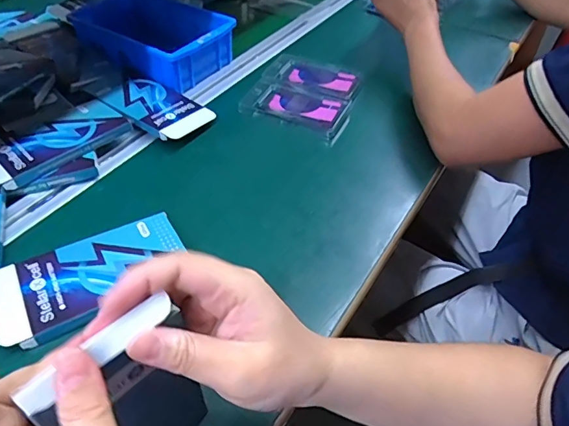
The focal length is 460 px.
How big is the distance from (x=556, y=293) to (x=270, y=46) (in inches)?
20.62

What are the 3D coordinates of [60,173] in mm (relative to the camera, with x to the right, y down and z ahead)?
(-229, -40, 466)

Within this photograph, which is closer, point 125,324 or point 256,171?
point 125,324

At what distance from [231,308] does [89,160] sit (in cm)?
31.6

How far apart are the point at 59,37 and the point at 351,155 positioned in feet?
1.395

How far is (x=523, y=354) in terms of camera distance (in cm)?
34.6

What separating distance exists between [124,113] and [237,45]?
0.424 metres

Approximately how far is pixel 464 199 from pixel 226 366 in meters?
0.688

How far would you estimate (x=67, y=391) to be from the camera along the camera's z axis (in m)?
0.193

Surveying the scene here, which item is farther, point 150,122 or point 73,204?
point 150,122

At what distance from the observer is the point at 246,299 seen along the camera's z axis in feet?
0.762

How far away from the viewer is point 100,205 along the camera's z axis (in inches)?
18.41

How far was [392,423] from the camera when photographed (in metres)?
0.299

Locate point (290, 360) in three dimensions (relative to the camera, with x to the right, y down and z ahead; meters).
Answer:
(0.003, 0.076, 0.236)

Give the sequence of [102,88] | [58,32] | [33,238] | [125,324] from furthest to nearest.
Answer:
[58,32] → [102,88] → [33,238] → [125,324]

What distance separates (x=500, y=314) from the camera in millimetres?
572

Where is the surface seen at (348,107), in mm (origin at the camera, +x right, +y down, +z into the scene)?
(80, -133, 574)

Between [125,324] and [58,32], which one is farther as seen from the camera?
[58,32]

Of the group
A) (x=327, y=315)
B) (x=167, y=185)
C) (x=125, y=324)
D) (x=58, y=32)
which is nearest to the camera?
(x=125, y=324)

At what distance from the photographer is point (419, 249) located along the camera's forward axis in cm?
70.6

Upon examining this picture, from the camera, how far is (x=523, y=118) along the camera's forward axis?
40.5 centimetres

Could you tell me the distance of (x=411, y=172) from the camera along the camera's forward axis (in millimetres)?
488

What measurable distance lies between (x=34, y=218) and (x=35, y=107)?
0.466ft
